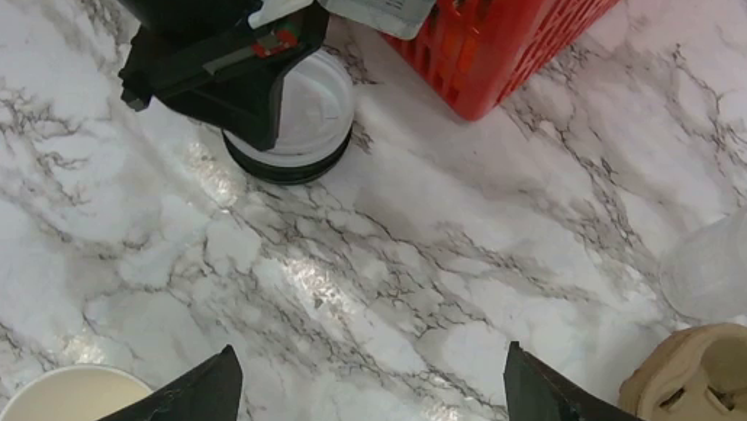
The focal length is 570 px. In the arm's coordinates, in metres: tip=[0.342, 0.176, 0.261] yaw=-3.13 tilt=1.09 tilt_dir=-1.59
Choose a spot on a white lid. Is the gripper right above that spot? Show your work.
White lid: at (318, 106)
Spot straight below the gripper: (365, 400)
Error right in the picture ≈ -0.034 m
Error up in the picture ≈ 0.195 m
Picture right, in the arm's axes = (cos(yaw), sin(yaw)) = (cos(-3.13), sin(-3.13)) = (-1.000, -0.012)
Picture up, in the arm's axes = (-sin(yaw), cos(yaw)) = (0.012, -1.000)
Move = error right × picture right + error up × picture up = -0.034 × (-1.000, -0.012) + 0.195 × (0.012, -1.000) = (0.036, -0.195) m
Target = tip + move = (0.342, 0.176) + (0.036, -0.195) = (0.378, -0.019) m
Length of the move = √(0.036² + (-0.195)²) = 0.198 m
Lined up (within 0.02 m)? 0.198 ≥ 0.02, so no
